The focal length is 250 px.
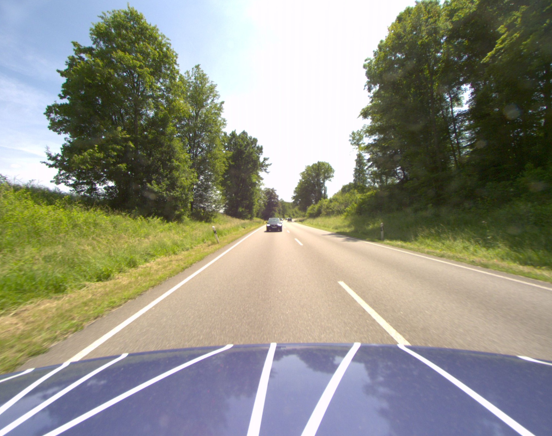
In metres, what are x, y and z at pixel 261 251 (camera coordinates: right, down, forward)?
(-0.74, 1.65, 12.01)

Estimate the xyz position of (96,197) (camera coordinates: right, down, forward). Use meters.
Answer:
(-11.95, -1.32, 16.36)

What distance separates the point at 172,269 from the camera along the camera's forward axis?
26.0 feet

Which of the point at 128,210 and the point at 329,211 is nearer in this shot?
the point at 128,210

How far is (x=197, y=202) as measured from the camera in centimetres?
3066

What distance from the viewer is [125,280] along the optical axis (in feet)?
23.6

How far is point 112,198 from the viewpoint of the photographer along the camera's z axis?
17468mm

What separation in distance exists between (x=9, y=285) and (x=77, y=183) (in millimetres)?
15720

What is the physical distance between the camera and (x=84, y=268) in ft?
22.6

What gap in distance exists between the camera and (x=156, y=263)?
965cm

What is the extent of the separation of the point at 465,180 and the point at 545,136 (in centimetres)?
1240

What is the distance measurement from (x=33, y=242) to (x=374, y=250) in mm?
13043

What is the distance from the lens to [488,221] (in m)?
14.5

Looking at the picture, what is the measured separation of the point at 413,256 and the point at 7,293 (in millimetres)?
11458

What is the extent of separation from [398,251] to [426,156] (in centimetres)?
1754

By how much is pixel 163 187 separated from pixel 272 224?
11300 mm

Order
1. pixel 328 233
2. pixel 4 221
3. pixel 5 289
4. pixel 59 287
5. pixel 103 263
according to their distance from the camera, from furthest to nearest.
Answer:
pixel 328 233, pixel 4 221, pixel 103 263, pixel 59 287, pixel 5 289

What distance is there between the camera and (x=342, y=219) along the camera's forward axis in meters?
42.2

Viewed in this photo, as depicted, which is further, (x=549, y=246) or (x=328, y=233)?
(x=328, y=233)

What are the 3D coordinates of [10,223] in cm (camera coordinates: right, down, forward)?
(-892, 19, 823)

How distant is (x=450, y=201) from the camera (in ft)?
68.7

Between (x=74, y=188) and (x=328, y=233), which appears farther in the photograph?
(x=328, y=233)

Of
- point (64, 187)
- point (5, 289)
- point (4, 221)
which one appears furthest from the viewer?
point (64, 187)
